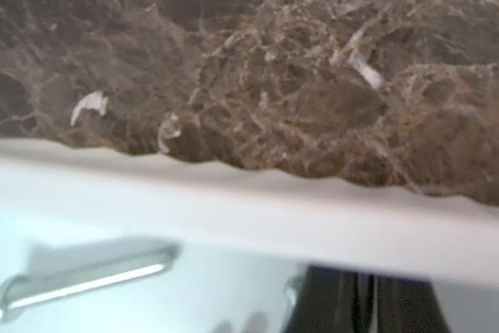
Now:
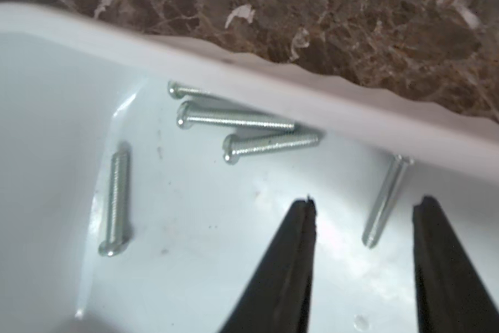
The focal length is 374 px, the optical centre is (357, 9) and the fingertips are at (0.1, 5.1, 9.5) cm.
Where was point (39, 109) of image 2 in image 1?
out of view
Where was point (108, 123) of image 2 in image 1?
out of view
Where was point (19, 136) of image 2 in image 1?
out of view
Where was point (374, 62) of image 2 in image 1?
[263, 144]
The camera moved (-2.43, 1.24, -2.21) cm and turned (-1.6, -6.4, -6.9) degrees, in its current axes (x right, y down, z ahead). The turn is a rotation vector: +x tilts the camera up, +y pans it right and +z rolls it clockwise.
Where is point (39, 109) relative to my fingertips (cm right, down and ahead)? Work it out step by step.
Match in image 1: out of view, so can't triangulate
Estimated depth ≈ 11.4 cm
Right of the camera ≈ -9.7 cm
Down from the camera ≈ 2.8 cm
Offset = (right, down, depth) − fingertips = (-9.7, 2.8, 11.4) − (0.1, 5.1, 9.5) = (-9.8, -2.3, 1.9) cm
Between the fingers? no
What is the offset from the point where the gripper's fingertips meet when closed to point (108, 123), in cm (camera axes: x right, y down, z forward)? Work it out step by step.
Match in image 1: out of view, so can't triangulate
Estimated depth ≈ 13.9 cm
Right of the camera ≈ -9.3 cm
Down from the camera ≈ 4.0 cm
Offset = (right, down, depth) − fingertips = (-9.3, 4.0, 13.9) − (0.1, 5.1, 9.5) = (-9.4, -1.1, 4.4) cm
Between the fingers? no
